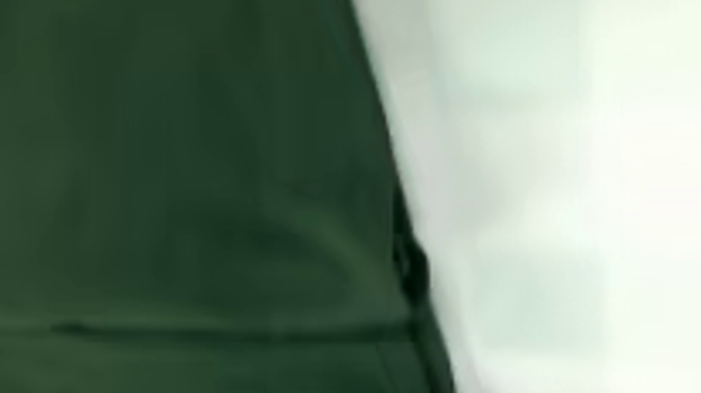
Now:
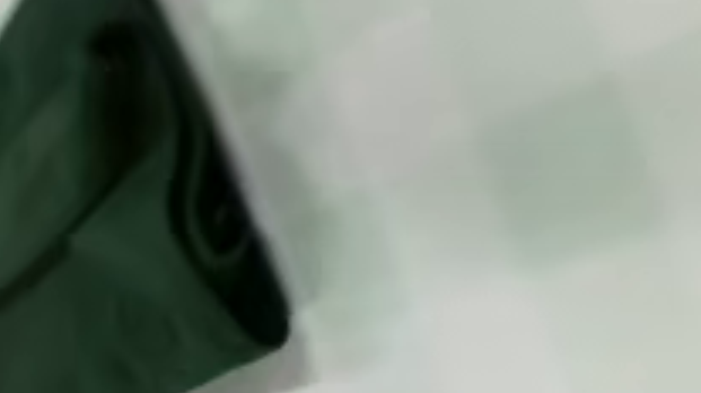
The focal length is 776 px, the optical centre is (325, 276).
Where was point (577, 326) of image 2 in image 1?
out of view
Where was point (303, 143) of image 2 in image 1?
[485, 175]
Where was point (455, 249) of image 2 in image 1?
[654, 334]
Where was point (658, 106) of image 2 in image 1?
out of view
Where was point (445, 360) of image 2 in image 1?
out of view
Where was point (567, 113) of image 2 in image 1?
out of view
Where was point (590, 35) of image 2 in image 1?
out of view
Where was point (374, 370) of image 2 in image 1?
out of view
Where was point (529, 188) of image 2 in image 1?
out of view
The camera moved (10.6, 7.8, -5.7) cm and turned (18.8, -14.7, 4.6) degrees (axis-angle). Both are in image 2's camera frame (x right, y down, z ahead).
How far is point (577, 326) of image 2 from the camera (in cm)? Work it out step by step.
In image 1: out of view, so can't triangulate
Estimated depth: about 20.7 cm
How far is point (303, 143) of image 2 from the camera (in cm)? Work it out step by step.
In image 1: (485, 175)
Lens distortion: small
Corrected for the turn = (485, 175) rotated by (-18.8, 14.7, -4.6) degrees = (714, 413)
Parallax in x = 714 - 303 = 411 px
Pixels from centre = 714 - 325 = 389 px
Depth = (focal length * move right - pixels from centre * move ahead) / parallax = (776 * 10.6 - 389 * (-5.7)) / 411 = (8225.6 - (-2217.3)) / 411 = 10442.9 / 411 = 25.4 cm
